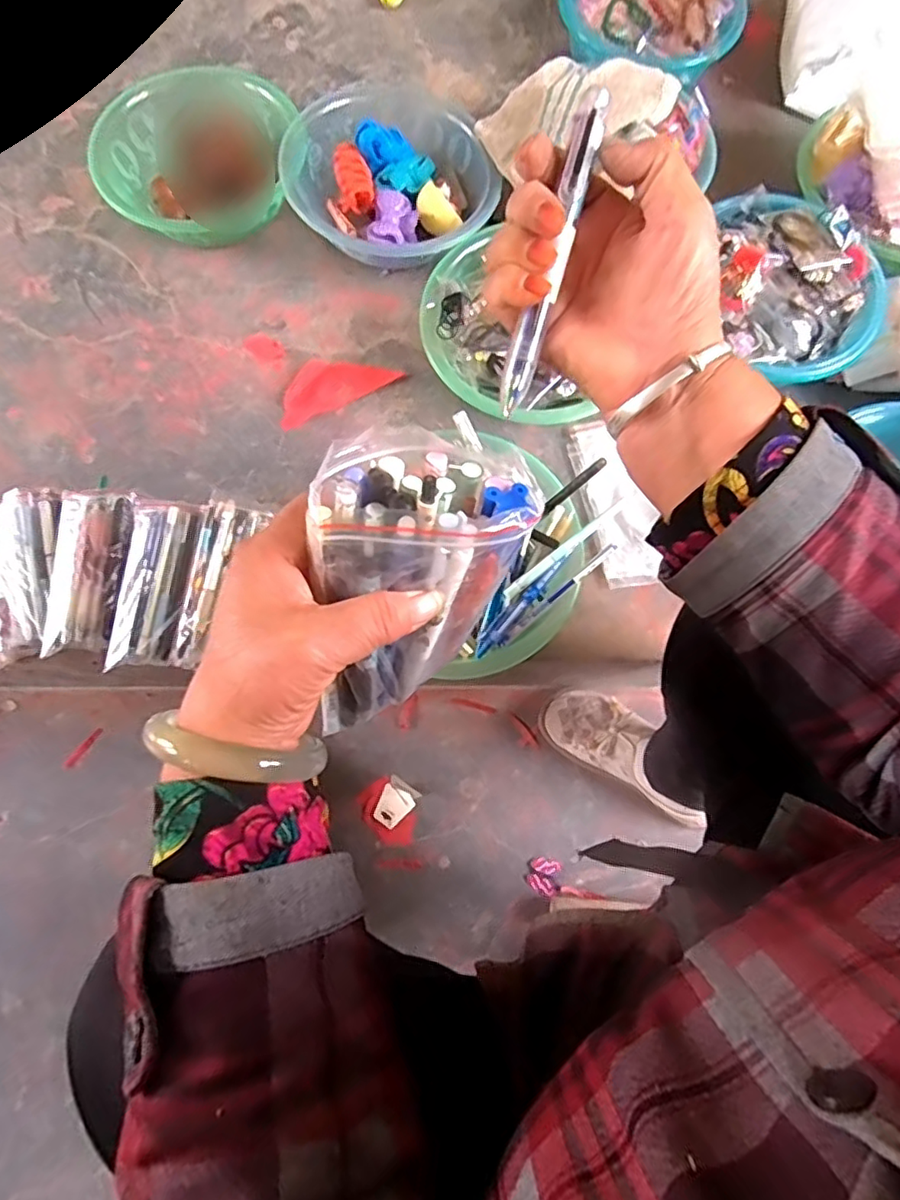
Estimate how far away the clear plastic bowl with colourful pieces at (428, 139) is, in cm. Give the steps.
Opposite edges: (279, 175), (500, 175)
Actual size across the line of sight: about 25.8 cm
Size in pixels = 500 - 279 = 221 px
Focal length: about 610 px
Distance from the camera = focal length * actual size / size in pixels = 610 * 25.8 / 221 = 71.2 cm
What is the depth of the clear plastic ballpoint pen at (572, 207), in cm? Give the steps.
Opposite edges: (600, 88), (507, 416)
Actual size across the line of sight: about 15.6 cm
Size in pixels = sqrt((600 - 507)^2 + (416 - 88)^2) = 341 px
Distance from the camera = focal length * actual size / size in pixels = 610 * 15.6 / 341 = 27.9 cm
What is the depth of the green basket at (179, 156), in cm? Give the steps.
Opposite edges: (85, 153), (278, 153)
Actual size across the line of sight: about 23.0 cm
Size in pixels = 278 - 85 = 193 px
Distance from the camera = focal length * actual size / size in pixels = 610 * 23.0 / 193 = 72.7 cm
